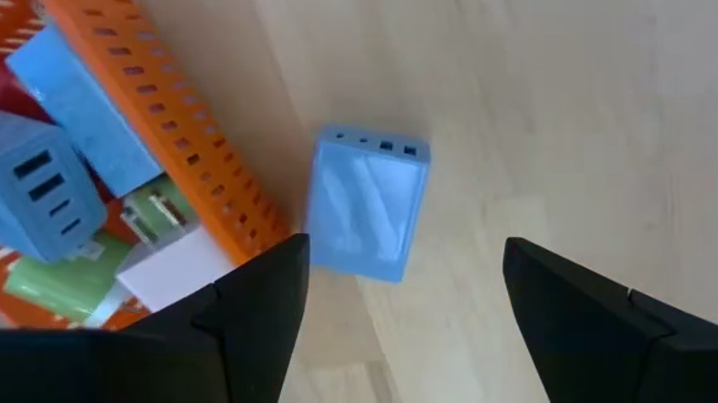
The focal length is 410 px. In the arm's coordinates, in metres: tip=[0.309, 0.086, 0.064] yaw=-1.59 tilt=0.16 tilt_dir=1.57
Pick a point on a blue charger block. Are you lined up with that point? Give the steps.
Blue charger block: at (371, 165)
Where the gripper would land: (414, 190)
Error right in the image ≈ -0.017 m
Error up in the image ≈ 0.010 m
Image right, in the arm's axes = (cos(yaw), sin(yaw)) = (cos(-1.59), sin(-1.59)) = (-0.019, -1.000)
Image up, in the arm's axes = (-sin(yaw), cos(yaw)) = (1.000, -0.019)
Move = error right * image right + error up * image up = -0.017 * (-0.019, -1.000) + 0.010 * (1.000, -0.019) = (0.010, 0.017) m
New position = tip + move = (0.309, 0.086) + (0.010, 0.017) = (0.319, 0.103) m
Distance to move = sqrt(0.010^2 + 0.017^2) = 0.01972 m
Lined up (within 0.02 m)? 0.01972 < 0.02, so yes
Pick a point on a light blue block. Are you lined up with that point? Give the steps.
Light blue block: at (35, 210)
Where the gripper would land: (414, 190)
Error right in the image ≈ -0.125 m
Error up in the image ≈ 0.002 m
Image right, in the arm's axes = (cos(yaw), sin(yaw)) = (cos(-1.59), sin(-1.59)) = (-0.019, -1.000)
Image up, in the arm's axes = (-sin(yaw), cos(yaw)) = (1.000, -0.019)
Move = error right * image right + error up * image up = -0.125 * (-0.019, -1.000) + 0.002 * (1.000, -0.019) = (0.004, 0.125) m
New position = tip + move = (0.309, 0.086) + (0.004, 0.125) = (0.313, 0.211) m
Distance to move = sqrt(0.004^2 + 0.125^2) = 0.125 m
Lined up (within 0.02 m)? 0.125 >= 0.02, so no
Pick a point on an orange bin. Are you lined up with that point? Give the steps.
Orange bin: at (80, 8)
Where the gripper would land: (414, 190)
Error right in the image ≈ -0.102 m
Error up in the image ≈ 0.064 m
Image right, in the arm's axes = (cos(yaw), sin(yaw)) = (cos(-1.59), sin(-1.59)) = (-0.019, -1.000)
Image up, in the arm's axes = (-sin(yaw), cos(yaw)) = (1.000, -0.019)
Move = error right * image right + error up * image up = -0.102 * (-0.019, -1.000) + 0.064 * (1.000, -0.019) = (0.066, 0.101) m
New position = tip + move = (0.309, 0.086) + (0.066, 0.101) = (0.375, 0.187) m
Distance to move = sqrt(0.066^2 + 0.101^2) = 0.121 m
Lined up (within 0.02 m)? 0.121 >= 0.02, so no
